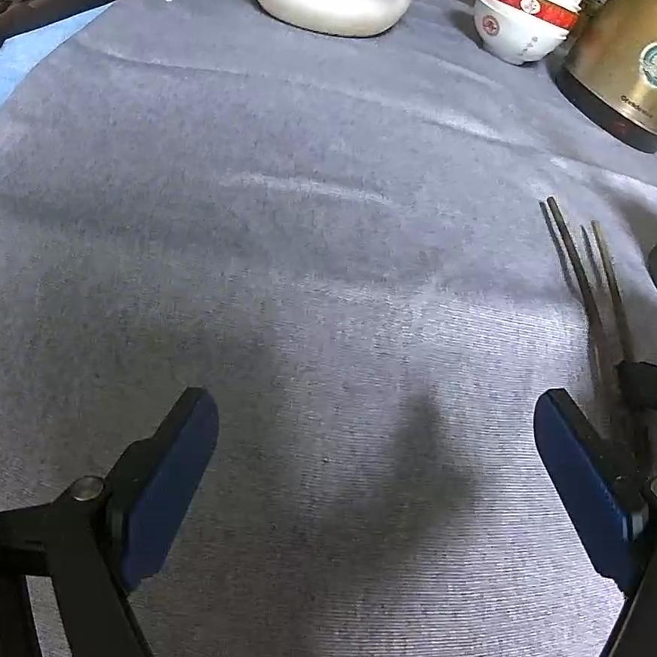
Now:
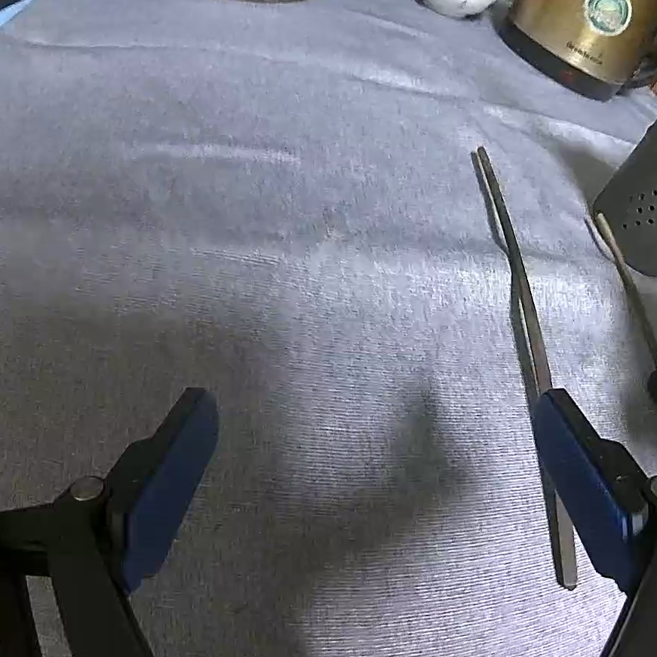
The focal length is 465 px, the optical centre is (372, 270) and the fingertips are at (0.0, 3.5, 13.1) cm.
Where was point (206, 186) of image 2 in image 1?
[307, 221]
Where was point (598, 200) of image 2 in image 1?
[653, 252]
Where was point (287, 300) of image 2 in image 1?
[394, 340]
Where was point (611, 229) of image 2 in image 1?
out of view
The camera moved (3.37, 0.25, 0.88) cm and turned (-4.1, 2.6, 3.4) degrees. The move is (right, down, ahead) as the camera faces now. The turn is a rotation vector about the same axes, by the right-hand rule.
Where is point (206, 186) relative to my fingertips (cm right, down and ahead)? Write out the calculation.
Same point in image 1: (307, 221)
Lens distortion: too large to triangulate
Depth by eye ≈ 19.7 cm
Right of the camera ≈ -7.4 cm
Down from the camera ≈ -3.7 cm
Offset = (right, down, depth) − fingertips = (-7.4, -3.7, 19.7) − (0.0, 3.5, 13.1) = (-7.4, -7.2, 6.6) cm
If I closed now, would that point be between the fingertips? no
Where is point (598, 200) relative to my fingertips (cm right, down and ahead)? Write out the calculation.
Same point in image 1: (653, 252)
Lens distortion: too large to triangulate
Depth by eye ≈ 28.0 cm
Right of the camera ≈ 15.0 cm
Down from the camera ≈ -4.6 cm
Offset = (right, down, depth) − fingertips = (15.0, -4.6, 28.0) − (0.0, 3.5, 13.1) = (15.0, -8.1, 14.9) cm
If I closed now, would that point be between the fingertips? no
